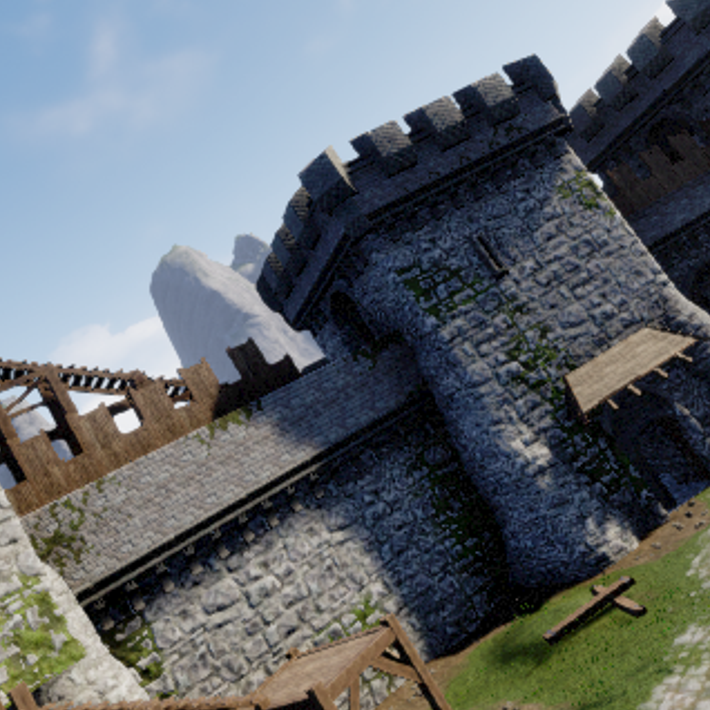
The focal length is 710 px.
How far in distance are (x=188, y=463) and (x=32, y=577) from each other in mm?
6474

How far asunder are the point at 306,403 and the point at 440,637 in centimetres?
881

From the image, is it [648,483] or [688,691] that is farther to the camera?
[648,483]

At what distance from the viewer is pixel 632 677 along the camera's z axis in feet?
54.1

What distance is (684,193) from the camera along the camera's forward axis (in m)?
35.3

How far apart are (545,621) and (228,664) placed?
9244 millimetres

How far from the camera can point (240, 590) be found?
21.1 meters

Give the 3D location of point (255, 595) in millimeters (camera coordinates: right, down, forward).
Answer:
(-3093, 7301, 21245)

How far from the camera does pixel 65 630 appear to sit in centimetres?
1564

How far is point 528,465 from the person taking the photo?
2537 centimetres

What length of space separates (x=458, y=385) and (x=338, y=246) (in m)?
6.92

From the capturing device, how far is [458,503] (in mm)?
26495

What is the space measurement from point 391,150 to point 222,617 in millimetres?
17256

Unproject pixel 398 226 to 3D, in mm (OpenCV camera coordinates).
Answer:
(1409, -4705, 27167)

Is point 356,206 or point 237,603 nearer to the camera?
point 237,603

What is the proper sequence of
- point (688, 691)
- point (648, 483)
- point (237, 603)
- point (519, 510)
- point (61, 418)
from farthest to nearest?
1. point (648, 483)
2. point (519, 510)
3. point (61, 418)
4. point (237, 603)
5. point (688, 691)

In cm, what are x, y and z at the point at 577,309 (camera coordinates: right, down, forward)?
(795, -164, 2823)

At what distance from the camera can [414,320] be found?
26700 millimetres

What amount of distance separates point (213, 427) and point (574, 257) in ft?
50.8

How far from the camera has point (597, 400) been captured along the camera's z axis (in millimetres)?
26211

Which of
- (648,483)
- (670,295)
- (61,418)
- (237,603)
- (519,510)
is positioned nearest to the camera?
(237,603)

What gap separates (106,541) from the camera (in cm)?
1918
